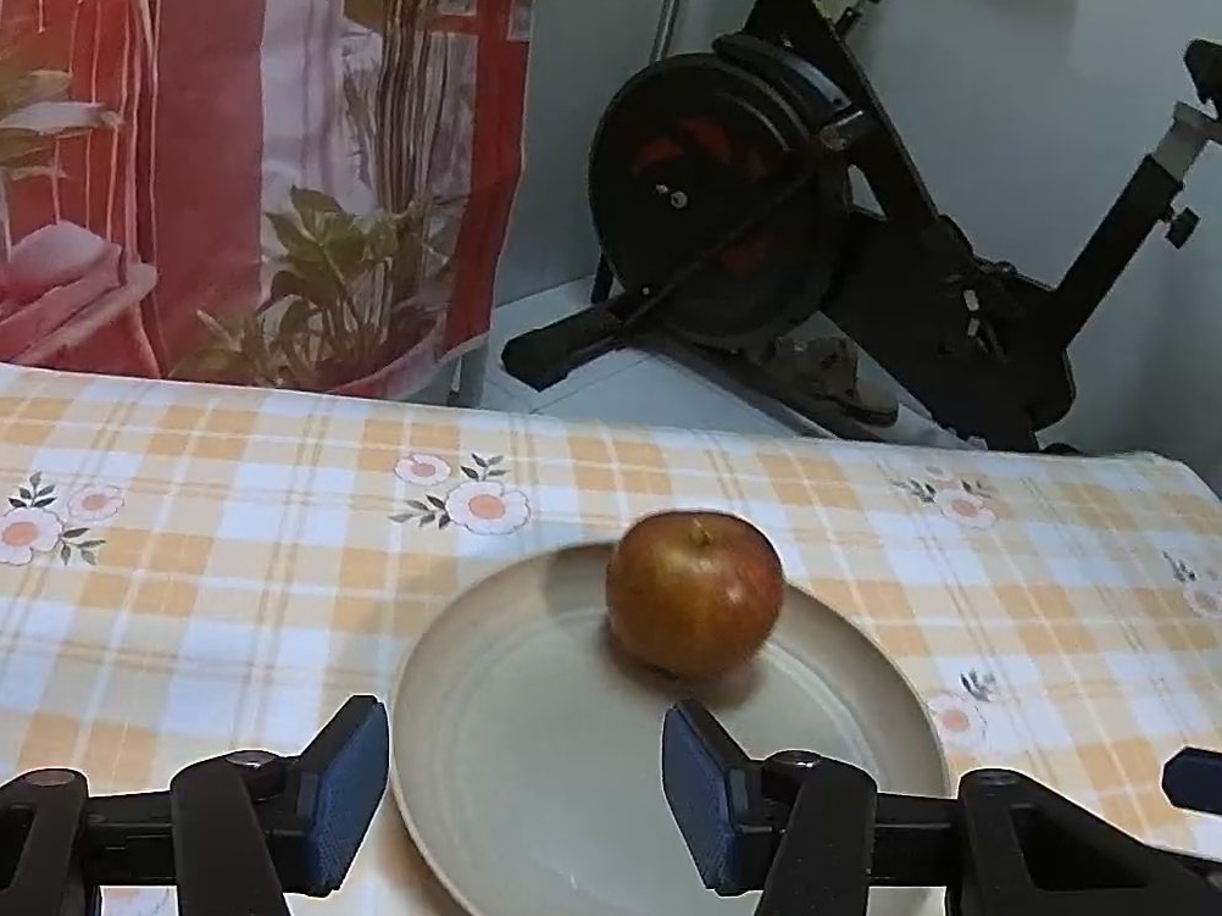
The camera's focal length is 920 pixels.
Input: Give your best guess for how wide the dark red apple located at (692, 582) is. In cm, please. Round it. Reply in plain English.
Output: The breadth of the dark red apple located at (692, 582) is about 7 cm.
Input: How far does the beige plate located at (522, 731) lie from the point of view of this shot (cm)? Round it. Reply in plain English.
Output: From the viewpoint of this photo, the beige plate located at (522, 731) is 32 cm away.
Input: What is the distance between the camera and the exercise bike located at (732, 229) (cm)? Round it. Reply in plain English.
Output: The camera is separated from the exercise bike located at (732, 229) by 133 cm.
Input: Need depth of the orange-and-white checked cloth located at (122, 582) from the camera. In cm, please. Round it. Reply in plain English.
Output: Along the camera's viewing axis, the orange-and-white checked cloth located at (122, 582) is 35 cm out.
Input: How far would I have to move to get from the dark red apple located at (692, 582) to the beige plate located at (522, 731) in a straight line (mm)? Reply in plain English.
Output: A string stretched from the dark red apple located at (692, 582) to the beige plate located at (522, 731) would measure 79 mm.
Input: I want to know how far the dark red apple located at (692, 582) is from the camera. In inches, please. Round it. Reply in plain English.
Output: The dark red apple located at (692, 582) is at a depth of 12 in.
